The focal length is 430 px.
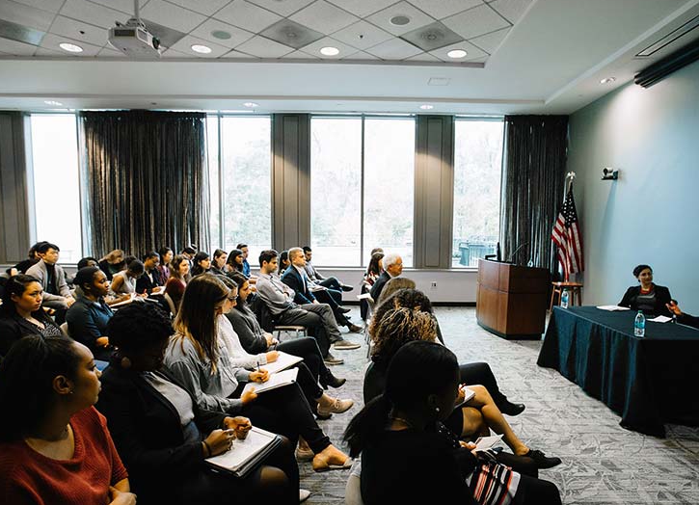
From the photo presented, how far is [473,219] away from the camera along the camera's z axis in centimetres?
866

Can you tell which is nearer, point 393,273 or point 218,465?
point 218,465

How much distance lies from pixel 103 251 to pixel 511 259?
26.9 feet

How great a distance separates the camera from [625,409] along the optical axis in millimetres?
3278

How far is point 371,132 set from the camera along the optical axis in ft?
28.7

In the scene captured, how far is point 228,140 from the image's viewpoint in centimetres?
890

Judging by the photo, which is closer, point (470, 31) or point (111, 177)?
point (470, 31)

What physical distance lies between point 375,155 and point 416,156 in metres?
0.83

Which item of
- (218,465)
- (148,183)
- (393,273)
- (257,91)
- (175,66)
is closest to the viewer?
(218,465)

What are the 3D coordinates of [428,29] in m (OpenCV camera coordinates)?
(0.94, -2.61, 5.03)

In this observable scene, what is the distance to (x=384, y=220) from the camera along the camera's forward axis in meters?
8.81

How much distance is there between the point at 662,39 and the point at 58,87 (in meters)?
8.85

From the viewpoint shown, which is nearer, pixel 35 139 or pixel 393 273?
pixel 393 273

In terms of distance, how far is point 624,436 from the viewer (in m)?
3.05

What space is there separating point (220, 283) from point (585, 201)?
289 inches

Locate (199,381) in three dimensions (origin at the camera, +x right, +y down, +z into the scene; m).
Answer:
(-0.75, 0.65, 2.18)

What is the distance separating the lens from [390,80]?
6711 mm

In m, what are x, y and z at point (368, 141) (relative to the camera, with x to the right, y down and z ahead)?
(0.41, -2.26, 8.75)

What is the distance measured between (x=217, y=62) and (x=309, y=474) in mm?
5635

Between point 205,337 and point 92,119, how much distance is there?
27.6 ft

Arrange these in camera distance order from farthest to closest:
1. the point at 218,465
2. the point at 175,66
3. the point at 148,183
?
1. the point at 148,183
2. the point at 175,66
3. the point at 218,465

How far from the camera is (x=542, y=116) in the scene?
328 inches

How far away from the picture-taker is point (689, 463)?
265cm
